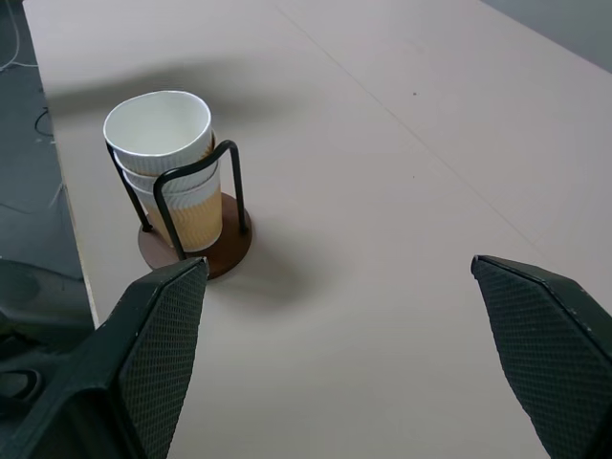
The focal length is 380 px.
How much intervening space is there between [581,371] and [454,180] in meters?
0.381

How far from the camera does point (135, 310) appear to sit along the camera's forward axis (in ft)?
0.223

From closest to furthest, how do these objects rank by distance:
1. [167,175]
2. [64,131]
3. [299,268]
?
1. [167,175]
2. [299,268]
3. [64,131]

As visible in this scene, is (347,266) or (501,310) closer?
(501,310)

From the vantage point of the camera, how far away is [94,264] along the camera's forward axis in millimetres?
334

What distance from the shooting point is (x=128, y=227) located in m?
0.359

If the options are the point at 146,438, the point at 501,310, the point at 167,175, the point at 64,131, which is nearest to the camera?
the point at 146,438

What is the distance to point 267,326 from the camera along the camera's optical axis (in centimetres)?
30.4

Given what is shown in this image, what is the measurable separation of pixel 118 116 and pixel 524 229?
1.241 ft

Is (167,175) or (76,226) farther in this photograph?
(76,226)

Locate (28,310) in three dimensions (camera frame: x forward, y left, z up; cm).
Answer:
(47.1, 34.3, -9.9)

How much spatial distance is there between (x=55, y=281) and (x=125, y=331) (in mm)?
562

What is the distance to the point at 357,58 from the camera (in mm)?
557

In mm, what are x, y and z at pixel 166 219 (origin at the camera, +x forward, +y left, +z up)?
(271, 96, 8)

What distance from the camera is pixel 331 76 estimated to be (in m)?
0.527

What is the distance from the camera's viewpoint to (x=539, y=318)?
2.94 inches

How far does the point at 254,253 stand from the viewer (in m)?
0.345

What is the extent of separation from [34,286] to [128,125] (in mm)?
352

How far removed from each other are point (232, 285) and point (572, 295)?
0.279 meters

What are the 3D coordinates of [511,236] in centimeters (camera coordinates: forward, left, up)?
(37.3, -20.7, -0.5)

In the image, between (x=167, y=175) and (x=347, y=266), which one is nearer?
(x=167, y=175)

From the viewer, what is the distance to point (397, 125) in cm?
46.6

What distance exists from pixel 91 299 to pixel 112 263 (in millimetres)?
36
